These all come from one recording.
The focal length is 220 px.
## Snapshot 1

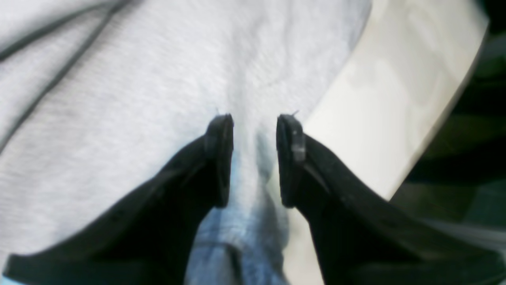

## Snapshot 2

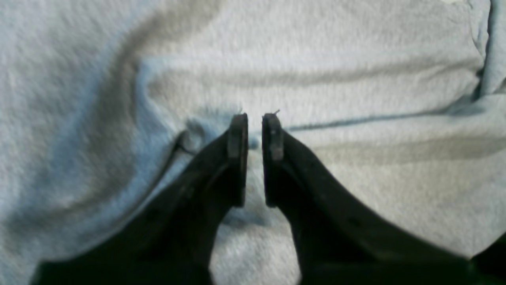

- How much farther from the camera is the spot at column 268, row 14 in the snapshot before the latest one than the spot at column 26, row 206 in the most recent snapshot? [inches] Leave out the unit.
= 2
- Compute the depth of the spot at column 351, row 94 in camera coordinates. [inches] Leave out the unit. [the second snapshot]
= 7
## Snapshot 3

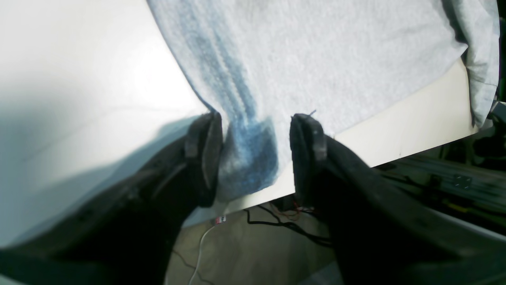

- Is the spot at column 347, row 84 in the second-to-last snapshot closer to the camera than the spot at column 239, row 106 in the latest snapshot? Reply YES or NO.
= NO.
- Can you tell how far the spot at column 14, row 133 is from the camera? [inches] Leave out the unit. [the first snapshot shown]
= 5
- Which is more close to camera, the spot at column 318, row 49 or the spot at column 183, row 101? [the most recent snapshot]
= spot at column 183, row 101
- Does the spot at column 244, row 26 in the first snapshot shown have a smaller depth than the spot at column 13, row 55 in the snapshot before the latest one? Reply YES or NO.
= NO.
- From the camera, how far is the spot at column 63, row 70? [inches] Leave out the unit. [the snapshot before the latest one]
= 5
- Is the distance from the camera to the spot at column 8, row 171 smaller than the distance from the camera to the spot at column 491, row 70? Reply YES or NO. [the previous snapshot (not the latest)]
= YES.
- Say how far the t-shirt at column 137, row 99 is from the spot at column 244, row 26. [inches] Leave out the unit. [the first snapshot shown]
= 4
